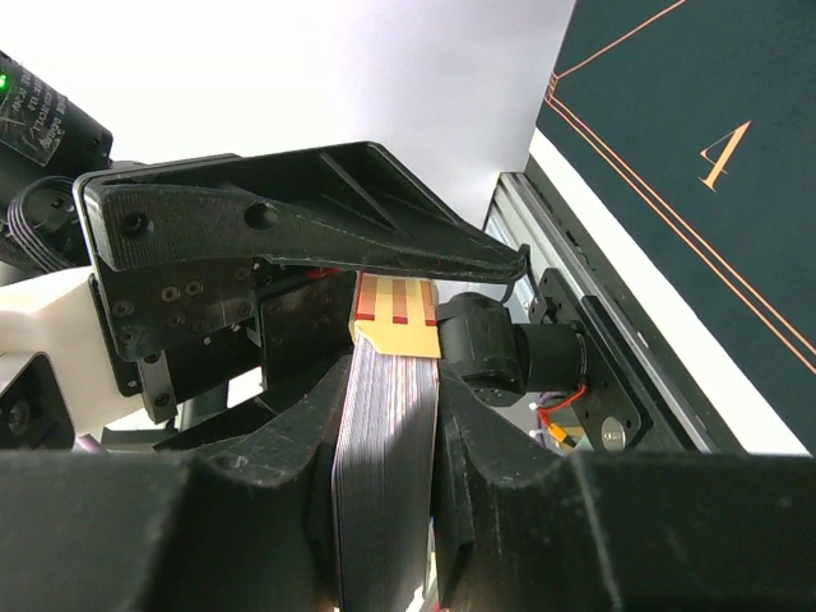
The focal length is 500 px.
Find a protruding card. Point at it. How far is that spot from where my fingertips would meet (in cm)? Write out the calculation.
Where the fingertips would meet: pixel (395, 367), depth ≈ 14.9 cm
Protruding card: pixel (395, 309), depth ≈ 13.7 cm
Forward = object depth − fingertip depth = 13.7 − 14.9 = -1.2 cm
Right of the fingertips ≈ 0.0 cm
Down from the fingertips ≈ -1.7 cm
Total distance = √(forward² + right² + down²) = √((-1.2)² + 0.0² + (-1.7)²) = 2.1 cm
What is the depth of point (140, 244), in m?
0.136
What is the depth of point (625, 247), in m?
0.407
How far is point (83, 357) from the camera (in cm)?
16.4
